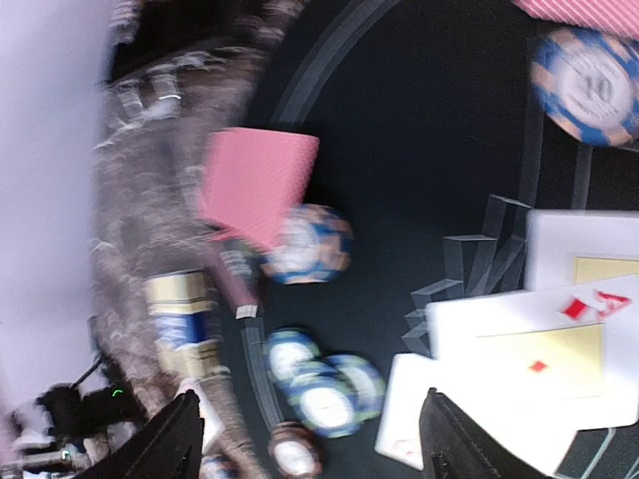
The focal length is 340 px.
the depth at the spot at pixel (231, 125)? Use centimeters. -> About 23.0 cm.
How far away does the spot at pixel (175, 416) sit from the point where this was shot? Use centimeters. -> About 7.7 cm.
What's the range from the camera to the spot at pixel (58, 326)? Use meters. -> About 0.536 m.
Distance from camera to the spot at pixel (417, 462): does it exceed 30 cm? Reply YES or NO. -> NO.
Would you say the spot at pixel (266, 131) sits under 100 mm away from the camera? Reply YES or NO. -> NO.
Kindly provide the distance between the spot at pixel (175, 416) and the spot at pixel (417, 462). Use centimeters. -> About 13.5 cm.
